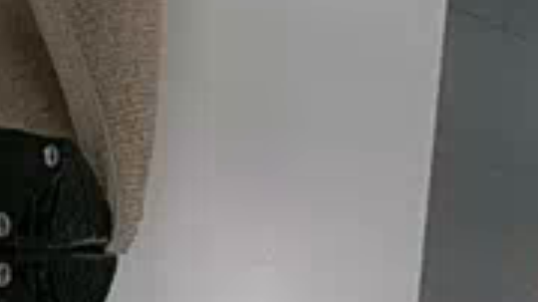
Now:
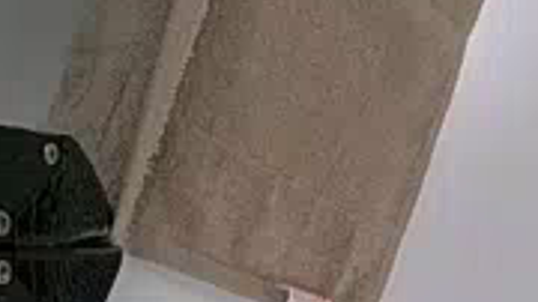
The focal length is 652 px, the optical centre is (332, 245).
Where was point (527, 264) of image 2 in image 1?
out of view
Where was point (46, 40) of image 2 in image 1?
out of view
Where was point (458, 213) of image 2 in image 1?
out of view
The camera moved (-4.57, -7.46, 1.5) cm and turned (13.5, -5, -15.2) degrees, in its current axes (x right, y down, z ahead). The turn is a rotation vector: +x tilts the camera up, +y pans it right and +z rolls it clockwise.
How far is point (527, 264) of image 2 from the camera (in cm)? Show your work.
In image 1: out of view, so can't triangulate
Estimated depth ≈ 47.7 cm
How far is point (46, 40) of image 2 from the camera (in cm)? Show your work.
In image 1: out of view, so can't triangulate
Estimated depth ≈ 28.7 cm
